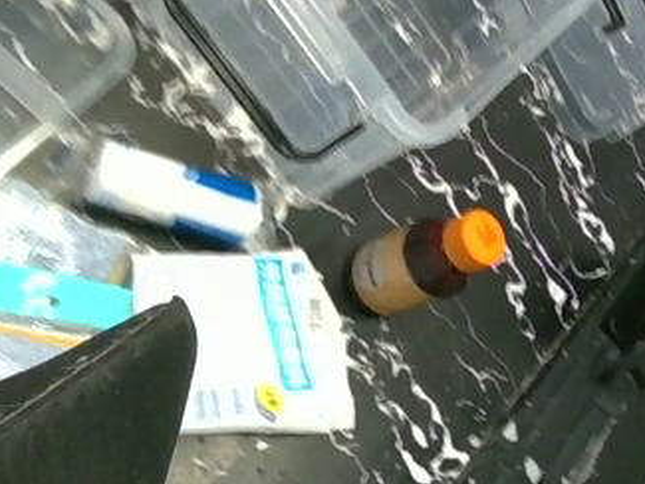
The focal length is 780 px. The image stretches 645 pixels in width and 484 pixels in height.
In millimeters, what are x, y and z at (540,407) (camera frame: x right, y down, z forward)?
(146, 111, 507)

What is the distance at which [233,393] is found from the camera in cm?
38.2

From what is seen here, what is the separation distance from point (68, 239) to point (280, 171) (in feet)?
0.418

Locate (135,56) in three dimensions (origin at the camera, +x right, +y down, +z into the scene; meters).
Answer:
(-0.096, -0.097, 0.421)

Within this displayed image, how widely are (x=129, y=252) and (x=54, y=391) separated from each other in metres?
0.285

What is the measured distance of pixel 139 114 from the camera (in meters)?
0.414

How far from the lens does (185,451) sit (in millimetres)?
381

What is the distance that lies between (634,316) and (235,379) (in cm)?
33.3

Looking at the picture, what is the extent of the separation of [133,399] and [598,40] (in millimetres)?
621

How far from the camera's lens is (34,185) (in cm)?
37.6

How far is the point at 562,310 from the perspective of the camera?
1.779 ft

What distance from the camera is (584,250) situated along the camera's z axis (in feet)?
1.880

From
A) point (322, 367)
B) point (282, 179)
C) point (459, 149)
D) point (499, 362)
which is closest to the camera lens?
point (322, 367)

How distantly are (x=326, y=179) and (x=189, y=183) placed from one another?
0.235 ft

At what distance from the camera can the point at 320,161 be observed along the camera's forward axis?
396mm

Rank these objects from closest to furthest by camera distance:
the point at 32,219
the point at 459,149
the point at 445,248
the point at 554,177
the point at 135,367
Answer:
the point at 135,367 < the point at 32,219 < the point at 445,248 < the point at 459,149 < the point at 554,177

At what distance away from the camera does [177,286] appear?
1.259 ft

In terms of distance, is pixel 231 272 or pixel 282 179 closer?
pixel 231 272

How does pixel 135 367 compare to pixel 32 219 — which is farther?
pixel 32 219

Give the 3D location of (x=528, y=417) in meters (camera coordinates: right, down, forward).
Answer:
(0.135, 0.115, 0.500)

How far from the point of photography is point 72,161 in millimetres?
389

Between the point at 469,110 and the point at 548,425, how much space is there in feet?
0.799

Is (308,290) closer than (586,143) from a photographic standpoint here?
Yes
